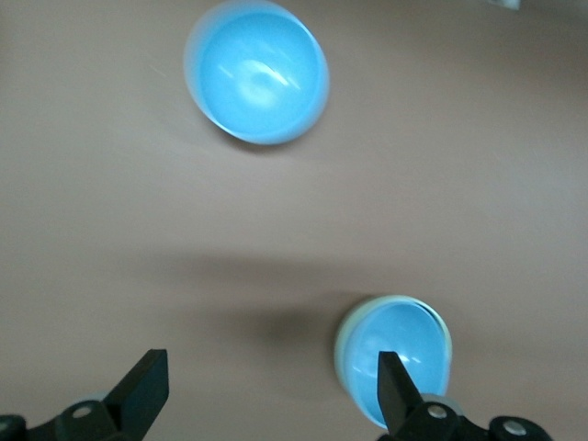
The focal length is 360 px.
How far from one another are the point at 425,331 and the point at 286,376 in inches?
7.09

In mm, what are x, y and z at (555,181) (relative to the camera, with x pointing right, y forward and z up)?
(352, 480, 59)

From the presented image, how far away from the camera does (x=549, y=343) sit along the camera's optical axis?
499mm

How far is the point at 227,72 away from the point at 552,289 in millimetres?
516

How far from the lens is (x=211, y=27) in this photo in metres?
0.360

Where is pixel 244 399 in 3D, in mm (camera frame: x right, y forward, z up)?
(-64, 437, -216)

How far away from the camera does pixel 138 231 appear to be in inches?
15.84

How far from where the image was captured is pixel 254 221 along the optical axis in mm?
421

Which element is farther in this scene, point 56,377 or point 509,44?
point 509,44

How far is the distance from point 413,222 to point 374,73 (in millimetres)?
190

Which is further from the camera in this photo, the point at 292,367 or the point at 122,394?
the point at 292,367

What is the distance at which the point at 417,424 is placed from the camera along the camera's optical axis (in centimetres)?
9.8

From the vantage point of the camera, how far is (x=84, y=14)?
37.7 centimetres

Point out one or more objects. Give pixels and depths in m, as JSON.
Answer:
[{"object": "blue bowl", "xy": [404, 339], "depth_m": 0.450}, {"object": "green bowl", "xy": [341, 346], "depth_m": 0.398}]

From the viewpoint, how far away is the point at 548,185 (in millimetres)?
479

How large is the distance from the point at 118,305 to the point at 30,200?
14.7 cm

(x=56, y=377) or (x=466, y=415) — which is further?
(x=466, y=415)

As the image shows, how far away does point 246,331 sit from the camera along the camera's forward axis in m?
0.431
